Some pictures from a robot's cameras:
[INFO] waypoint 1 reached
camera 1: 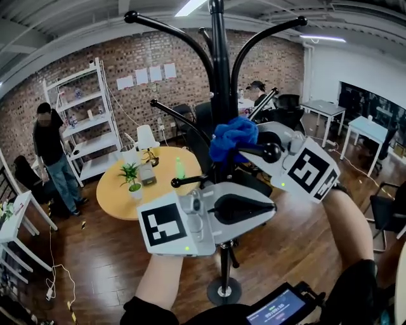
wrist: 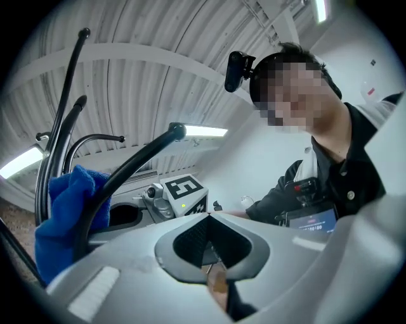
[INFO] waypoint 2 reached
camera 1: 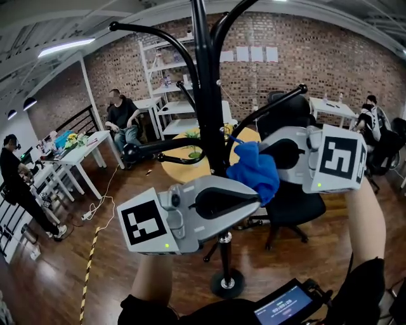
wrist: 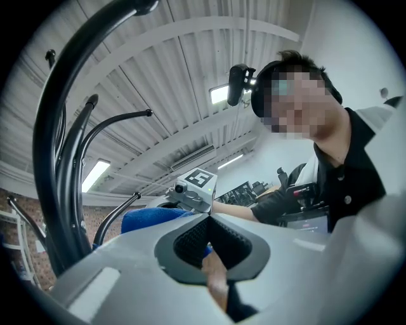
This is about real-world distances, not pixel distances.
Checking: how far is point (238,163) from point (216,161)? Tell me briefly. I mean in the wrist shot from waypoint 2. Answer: approx 3.8 feet
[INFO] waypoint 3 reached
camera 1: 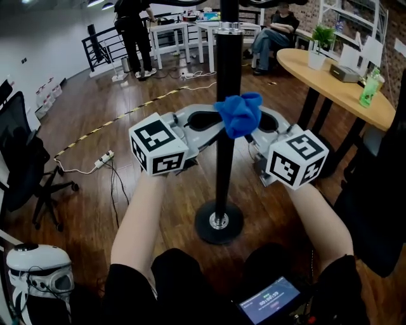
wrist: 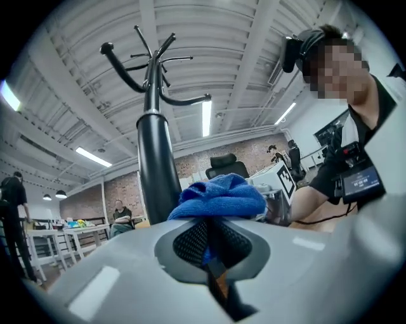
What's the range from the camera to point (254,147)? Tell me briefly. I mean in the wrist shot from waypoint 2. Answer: Approximately 13.4 feet.
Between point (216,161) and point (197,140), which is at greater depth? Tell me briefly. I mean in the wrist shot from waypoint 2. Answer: It's point (216,161).
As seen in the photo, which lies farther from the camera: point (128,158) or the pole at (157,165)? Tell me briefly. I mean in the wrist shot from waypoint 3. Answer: Point (128,158), I'd say.
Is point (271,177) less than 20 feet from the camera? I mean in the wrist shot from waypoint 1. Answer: Yep
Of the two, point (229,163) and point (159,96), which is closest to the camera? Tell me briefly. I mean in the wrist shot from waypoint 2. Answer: point (159,96)
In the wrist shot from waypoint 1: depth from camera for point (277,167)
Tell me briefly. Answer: That's 6.6 feet.
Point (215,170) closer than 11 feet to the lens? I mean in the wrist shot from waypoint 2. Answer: Nope
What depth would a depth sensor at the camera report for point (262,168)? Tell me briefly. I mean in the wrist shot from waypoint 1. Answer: 7.6 feet, roughly.
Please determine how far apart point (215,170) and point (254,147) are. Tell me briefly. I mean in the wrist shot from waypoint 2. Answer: Looks like 7.0 feet.
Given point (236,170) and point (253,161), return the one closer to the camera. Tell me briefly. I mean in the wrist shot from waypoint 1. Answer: Looks like point (253,161).
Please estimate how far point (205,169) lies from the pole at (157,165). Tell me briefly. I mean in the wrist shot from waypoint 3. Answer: Roughly 10.5 feet in a straight line.
